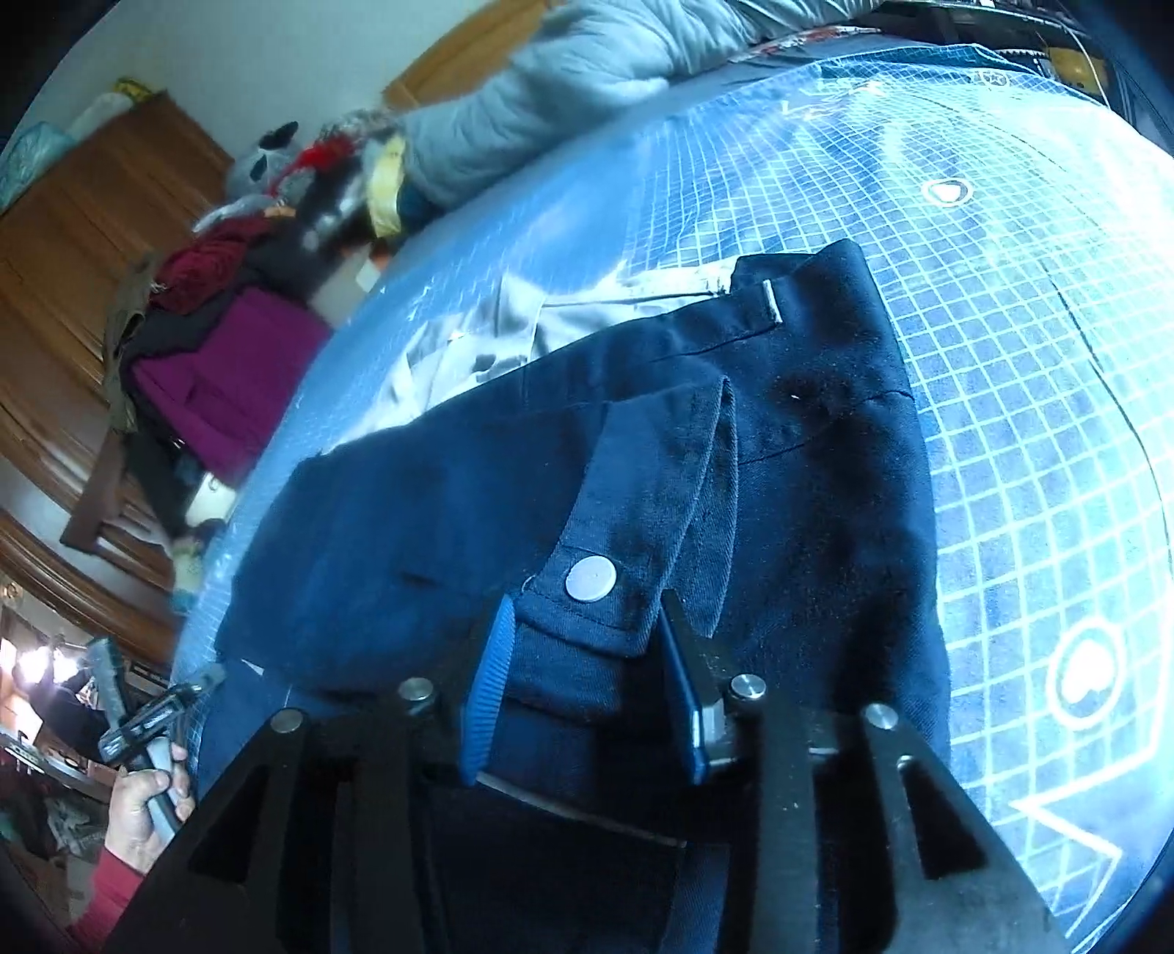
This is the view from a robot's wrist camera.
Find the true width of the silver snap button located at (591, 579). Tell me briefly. The silver snap button located at (591, 579): about 1.7 cm.
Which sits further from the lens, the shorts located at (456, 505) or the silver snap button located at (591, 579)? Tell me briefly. The shorts, I'd say.
